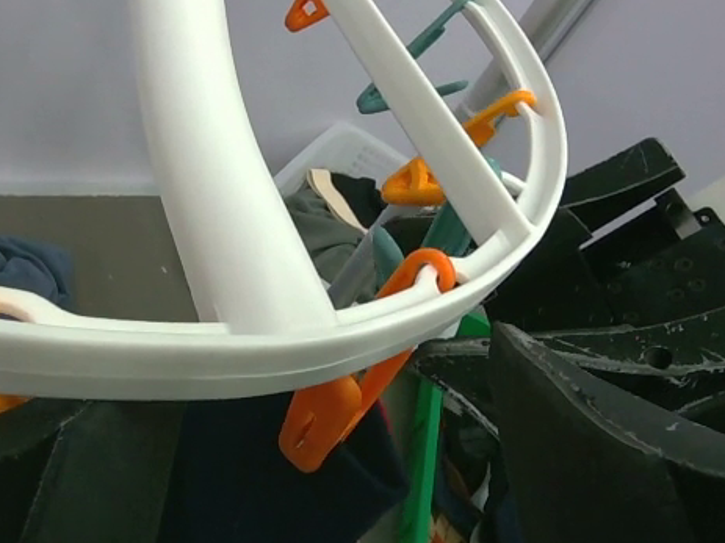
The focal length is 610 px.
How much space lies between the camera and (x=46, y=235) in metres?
0.63

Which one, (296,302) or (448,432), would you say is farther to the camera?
(448,432)

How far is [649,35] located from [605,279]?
0.73 metres

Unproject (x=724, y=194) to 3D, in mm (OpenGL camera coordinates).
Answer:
(144, 31, -249)

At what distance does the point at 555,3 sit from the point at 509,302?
763mm

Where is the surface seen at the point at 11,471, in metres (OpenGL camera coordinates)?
(-0.041, -0.024, -0.070)

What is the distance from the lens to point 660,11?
0.83 meters

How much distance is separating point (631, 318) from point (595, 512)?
0.17 m

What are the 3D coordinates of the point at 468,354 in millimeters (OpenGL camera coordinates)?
(34, -27, -200)

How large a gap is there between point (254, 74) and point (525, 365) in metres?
0.69

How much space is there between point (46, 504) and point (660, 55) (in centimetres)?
93.0

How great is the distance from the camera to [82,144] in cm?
67.9

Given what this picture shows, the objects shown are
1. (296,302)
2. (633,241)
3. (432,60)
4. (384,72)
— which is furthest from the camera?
(432,60)

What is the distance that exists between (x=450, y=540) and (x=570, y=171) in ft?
1.90

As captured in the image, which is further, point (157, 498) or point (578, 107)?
point (578, 107)

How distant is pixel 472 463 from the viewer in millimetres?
648

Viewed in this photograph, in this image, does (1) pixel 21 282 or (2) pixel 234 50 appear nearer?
(1) pixel 21 282

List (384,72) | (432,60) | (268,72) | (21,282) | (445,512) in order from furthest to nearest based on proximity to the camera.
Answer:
1. (432,60)
2. (268,72)
3. (445,512)
4. (21,282)
5. (384,72)

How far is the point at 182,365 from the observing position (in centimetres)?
9.9

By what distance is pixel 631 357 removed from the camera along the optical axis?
203 mm

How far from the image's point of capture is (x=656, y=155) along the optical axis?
244mm

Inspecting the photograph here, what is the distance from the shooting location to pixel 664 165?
9.46 inches

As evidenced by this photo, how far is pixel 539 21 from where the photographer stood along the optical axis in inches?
35.57
